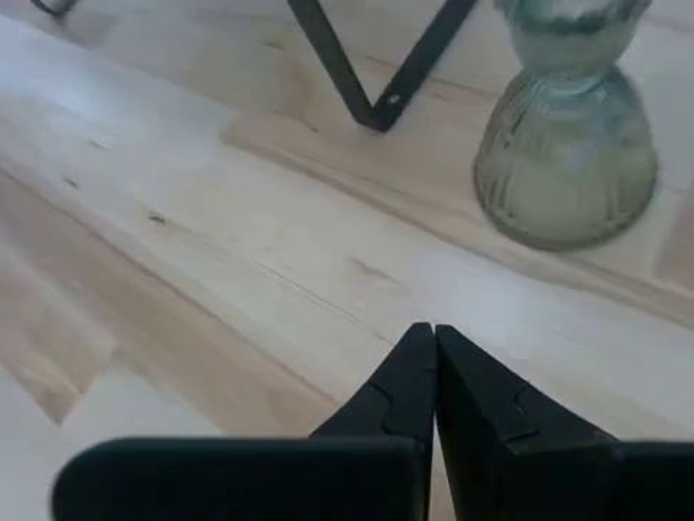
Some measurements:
[request] How far away does pixel column 388, row 285 sit from the point where this was shot, in centimetres? Answer in a sentence.
[reply] Pixel column 388, row 285 is at a depth of 19.2 centimetres.
[request] Distance from camera to pixel column 119, row 275 minus distance to pixel column 434, row 343: what is it, in centimetres? Answer in a sentence.
[reply] Measured from the camera, pixel column 119, row 275 sits behind pixel column 434, row 343 by 15.7 centimetres.
[request] I want to know how far pixel column 434, row 343 is from pixel column 388, row 285. Use centimetres. Answer in a sentence.
[reply] Pixel column 434, row 343 and pixel column 388, row 285 sit about 10.2 centimetres from each other.
[request] I'd like the distance from the camera to pixel column 418, row 430. Use centimetres. Answer in a sentence.
[reply] Measured from the camera, pixel column 418, row 430 is 6.0 centimetres away.
[request] camera to pixel column 60, row 287 longer than camera to pixel column 350, row 249?
[reply] Yes
